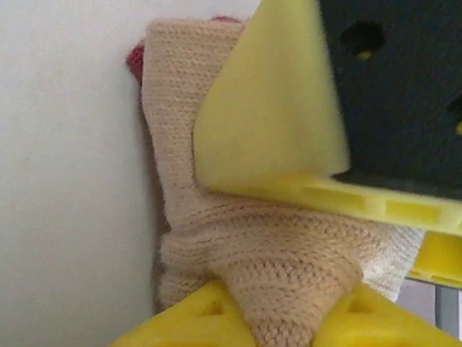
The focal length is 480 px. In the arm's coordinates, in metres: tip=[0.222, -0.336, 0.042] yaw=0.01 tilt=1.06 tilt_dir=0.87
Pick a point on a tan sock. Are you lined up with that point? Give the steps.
Tan sock: pixel (254, 258)
Spot straight below the gripper: (195, 307)
Error right in the picture ≈ -0.017 m, after correcting for the viewing angle (in raw pixels, the point is right of the landing spot)
Error up in the picture ≈ 0.010 m
Picture right, in the arm's axes = (cos(yaw), sin(yaw)) = (cos(0.01), sin(0.01)) = (1.000, 0.010)
Picture up, in the arm's axes = (-sin(yaw), cos(yaw)) = (-0.010, 1.000)
Move = error right × picture right + error up × picture up = -0.017 × (1.000, 0.010) + 0.010 × (-0.010, 1.000) = (-0.017, 0.010) m
Goal = tip + move = (0.222, -0.336) + (-0.017, 0.010) = (0.205, -0.326) m
Length of the move = √((-0.017)² + 0.010²) = 0.01972 m
Lined up (within 0.02 m)? 0.01972 < 0.02, so yes
